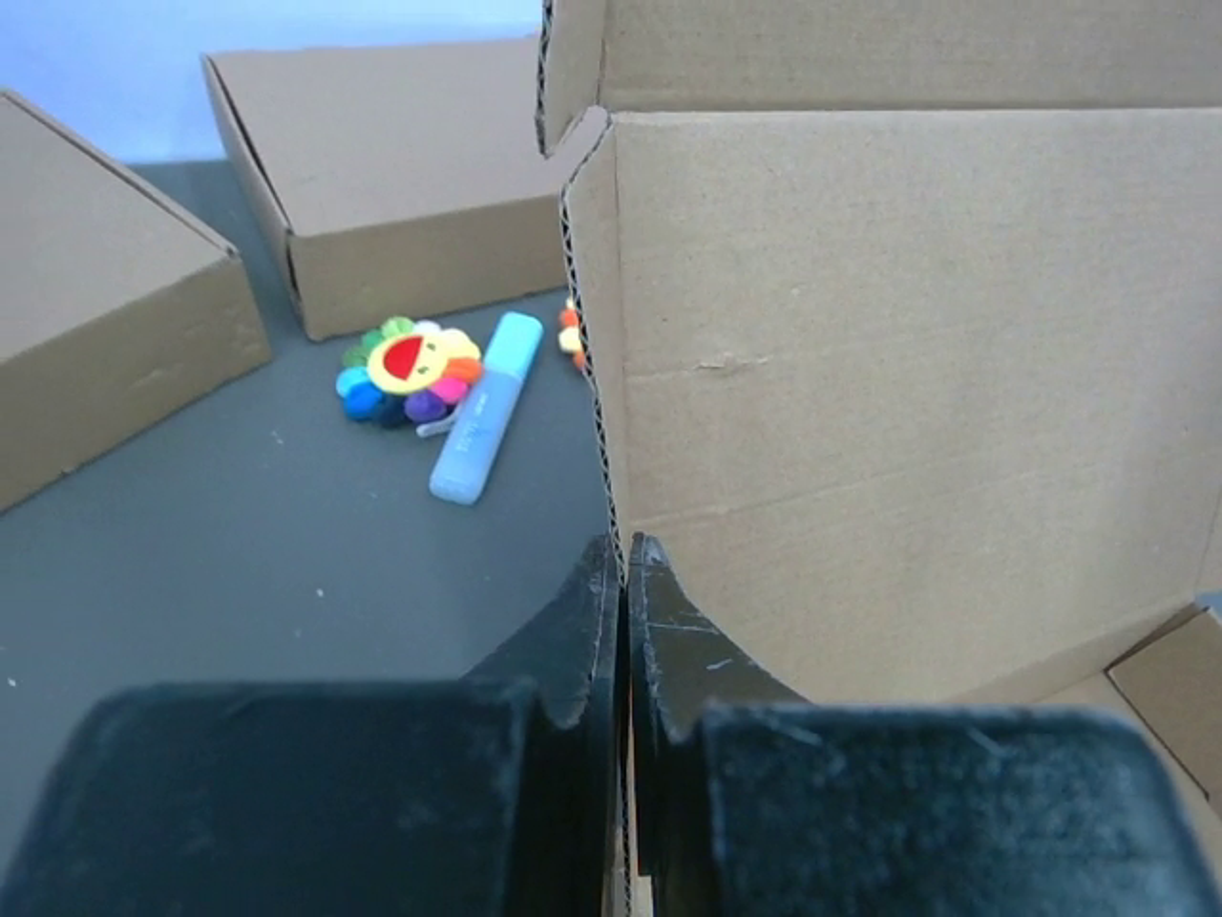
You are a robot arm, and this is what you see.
the location of the cardboard at (396, 176) relative to the blue tube at (472, 444), in camera left/right, up/down, forward/back: 4.8 centimetres to the left, 14.0 centimetres up and 4.0 centimetres forward
The vertical direction in the picture that takes the flower toy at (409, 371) to the cardboard at (396, 176) is up.
The direction the flower toy must move sideways to be horizontally centred in the image is right.
